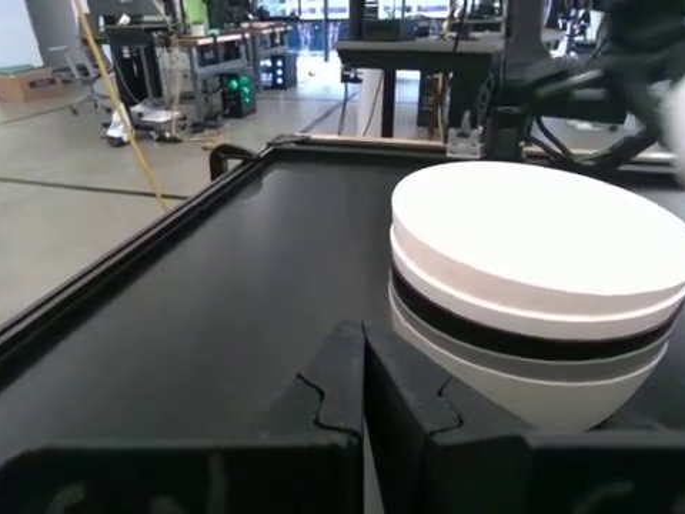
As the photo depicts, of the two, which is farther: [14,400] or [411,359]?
[14,400]

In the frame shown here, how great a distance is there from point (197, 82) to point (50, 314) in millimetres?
4745

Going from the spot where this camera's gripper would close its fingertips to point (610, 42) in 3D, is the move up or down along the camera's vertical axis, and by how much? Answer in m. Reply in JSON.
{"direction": "up", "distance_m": 0.191}

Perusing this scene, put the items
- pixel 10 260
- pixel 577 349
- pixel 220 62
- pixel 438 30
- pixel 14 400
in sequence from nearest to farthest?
pixel 577 349 → pixel 14 400 → pixel 438 30 → pixel 10 260 → pixel 220 62

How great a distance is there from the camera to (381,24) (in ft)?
3.99

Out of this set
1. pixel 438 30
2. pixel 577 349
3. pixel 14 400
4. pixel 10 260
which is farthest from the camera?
pixel 10 260

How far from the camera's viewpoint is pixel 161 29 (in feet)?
13.50

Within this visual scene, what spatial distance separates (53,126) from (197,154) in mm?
2178

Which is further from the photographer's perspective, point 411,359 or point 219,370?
point 219,370

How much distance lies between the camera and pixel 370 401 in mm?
88

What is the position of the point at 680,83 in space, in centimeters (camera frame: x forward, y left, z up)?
(34.4, -24.3, 12.5)

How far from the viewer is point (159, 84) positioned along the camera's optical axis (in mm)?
4594

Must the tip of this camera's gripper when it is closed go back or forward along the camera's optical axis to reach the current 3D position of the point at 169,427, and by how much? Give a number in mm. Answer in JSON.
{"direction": "forward", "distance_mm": 165}

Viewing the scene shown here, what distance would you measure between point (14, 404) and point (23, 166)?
4031 mm

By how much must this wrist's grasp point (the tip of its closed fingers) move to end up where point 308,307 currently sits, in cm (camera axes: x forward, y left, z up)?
(27.9, 3.3, -2.3)

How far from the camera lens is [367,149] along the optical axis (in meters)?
0.77

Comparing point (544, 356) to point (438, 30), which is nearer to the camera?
point (544, 356)

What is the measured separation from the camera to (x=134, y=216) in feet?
8.68

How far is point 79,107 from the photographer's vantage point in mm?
5292

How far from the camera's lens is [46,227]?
8.226 feet

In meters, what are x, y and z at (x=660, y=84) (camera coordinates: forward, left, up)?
(0.362, -0.241, 0.131)

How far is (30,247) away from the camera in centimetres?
229.6

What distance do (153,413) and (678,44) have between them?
45.3 centimetres

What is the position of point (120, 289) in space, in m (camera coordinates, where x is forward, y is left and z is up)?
(0.413, 0.204, -0.030)

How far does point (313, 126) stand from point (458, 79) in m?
3.51

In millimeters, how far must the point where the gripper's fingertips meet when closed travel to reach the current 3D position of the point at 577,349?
147

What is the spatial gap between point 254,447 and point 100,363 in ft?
1.13
